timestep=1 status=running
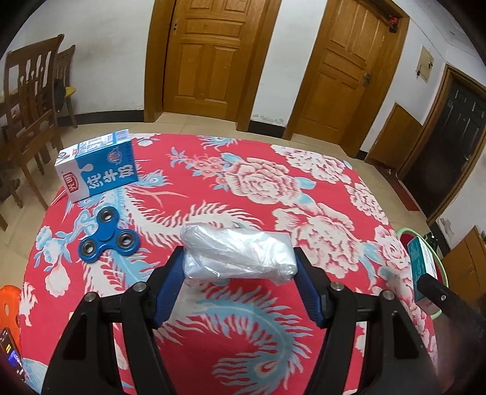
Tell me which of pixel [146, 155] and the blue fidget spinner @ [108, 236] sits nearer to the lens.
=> blue fidget spinner @ [108, 236]
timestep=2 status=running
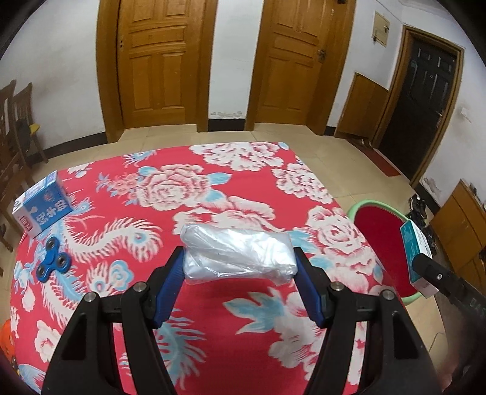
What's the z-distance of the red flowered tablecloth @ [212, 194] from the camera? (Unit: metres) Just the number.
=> 0.271
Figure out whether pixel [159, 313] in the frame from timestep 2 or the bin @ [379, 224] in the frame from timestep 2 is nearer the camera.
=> pixel [159, 313] in the frame from timestep 2
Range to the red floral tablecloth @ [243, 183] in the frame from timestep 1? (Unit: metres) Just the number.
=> 0.266
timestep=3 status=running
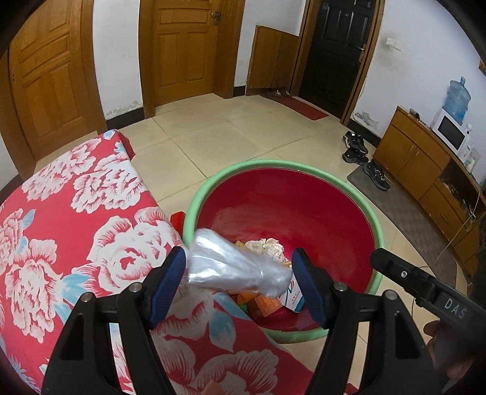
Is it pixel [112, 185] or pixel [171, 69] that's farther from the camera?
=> pixel [171, 69]
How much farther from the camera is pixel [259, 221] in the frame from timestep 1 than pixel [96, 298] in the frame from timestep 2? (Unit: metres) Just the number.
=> 0.164
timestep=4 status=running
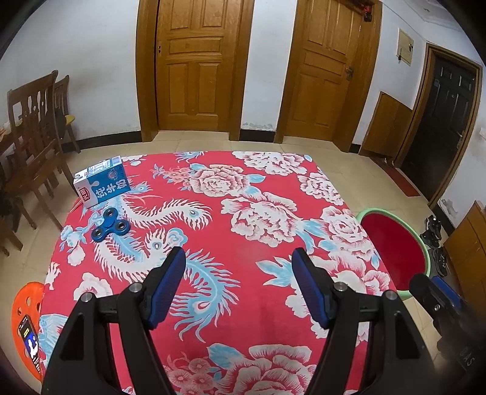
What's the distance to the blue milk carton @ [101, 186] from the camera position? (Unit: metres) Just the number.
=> 0.276
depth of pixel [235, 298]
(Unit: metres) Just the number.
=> 0.202
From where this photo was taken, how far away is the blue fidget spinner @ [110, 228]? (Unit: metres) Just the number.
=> 0.243
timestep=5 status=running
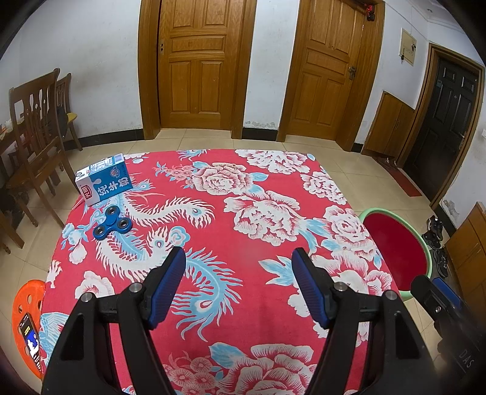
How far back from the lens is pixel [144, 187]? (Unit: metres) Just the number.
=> 0.330
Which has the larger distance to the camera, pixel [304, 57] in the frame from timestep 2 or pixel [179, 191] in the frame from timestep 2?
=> pixel [304, 57] in the frame from timestep 2
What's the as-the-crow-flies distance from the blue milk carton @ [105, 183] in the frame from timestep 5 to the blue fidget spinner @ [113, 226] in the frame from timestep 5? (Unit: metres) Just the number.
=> 0.095
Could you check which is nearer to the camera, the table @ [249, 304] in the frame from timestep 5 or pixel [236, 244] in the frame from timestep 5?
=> table @ [249, 304] in the frame from timestep 5
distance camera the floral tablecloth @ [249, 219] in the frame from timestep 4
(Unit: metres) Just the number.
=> 0.300
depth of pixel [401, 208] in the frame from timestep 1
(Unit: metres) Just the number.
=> 1.429
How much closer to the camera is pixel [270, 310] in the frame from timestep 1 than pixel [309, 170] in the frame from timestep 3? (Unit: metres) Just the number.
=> 0.122
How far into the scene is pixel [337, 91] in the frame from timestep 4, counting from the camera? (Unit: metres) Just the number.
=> 1.657
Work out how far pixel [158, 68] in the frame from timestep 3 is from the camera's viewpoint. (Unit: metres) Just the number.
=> 1.290
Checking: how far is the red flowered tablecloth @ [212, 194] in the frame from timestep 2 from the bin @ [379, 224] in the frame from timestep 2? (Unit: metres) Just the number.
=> 0.403
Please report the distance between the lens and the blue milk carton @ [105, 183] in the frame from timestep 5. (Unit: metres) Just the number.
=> 0.277
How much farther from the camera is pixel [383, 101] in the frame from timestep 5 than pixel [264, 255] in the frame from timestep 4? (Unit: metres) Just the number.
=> 1.184
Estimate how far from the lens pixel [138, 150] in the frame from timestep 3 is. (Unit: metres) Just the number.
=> 1.108
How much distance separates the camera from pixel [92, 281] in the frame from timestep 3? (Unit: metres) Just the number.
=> 0.109
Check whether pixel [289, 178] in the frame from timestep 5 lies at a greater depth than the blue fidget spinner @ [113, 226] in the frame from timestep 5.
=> Yes
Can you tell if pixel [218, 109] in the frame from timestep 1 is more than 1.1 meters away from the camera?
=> Yes
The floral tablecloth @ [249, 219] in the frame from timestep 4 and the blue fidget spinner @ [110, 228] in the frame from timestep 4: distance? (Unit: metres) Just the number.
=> 0.228
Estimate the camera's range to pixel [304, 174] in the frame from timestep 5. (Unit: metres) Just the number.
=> 0.411
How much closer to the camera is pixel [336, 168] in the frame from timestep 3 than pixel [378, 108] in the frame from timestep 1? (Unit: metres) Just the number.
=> 0.211
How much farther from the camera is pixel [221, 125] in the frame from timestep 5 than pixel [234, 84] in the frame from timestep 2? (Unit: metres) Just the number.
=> 0.474
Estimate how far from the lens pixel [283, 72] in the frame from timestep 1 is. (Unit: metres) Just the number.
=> 1.259
